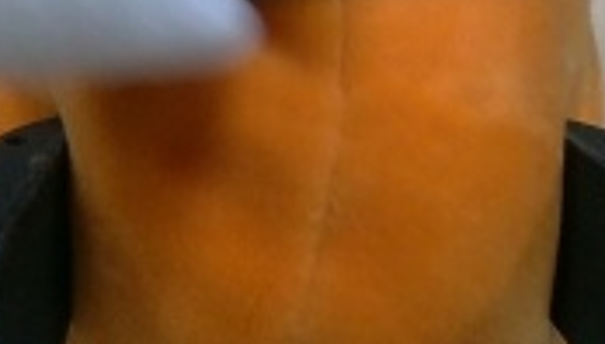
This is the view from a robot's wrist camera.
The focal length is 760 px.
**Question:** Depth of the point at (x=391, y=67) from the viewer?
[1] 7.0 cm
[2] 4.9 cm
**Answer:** 1

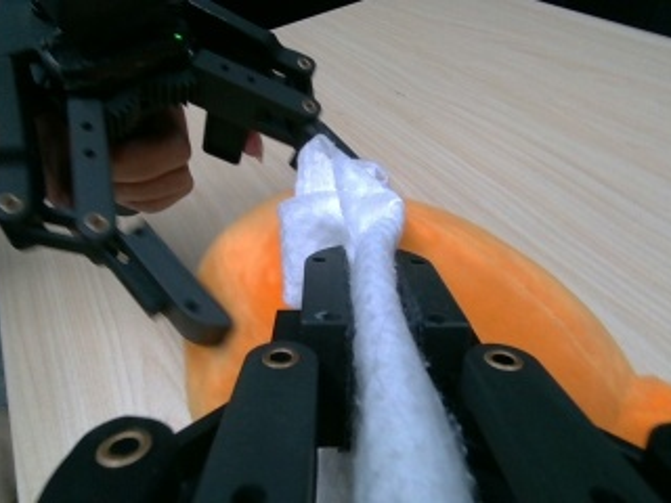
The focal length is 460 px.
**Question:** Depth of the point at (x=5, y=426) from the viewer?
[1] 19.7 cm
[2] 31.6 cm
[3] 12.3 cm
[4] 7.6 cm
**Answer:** 2

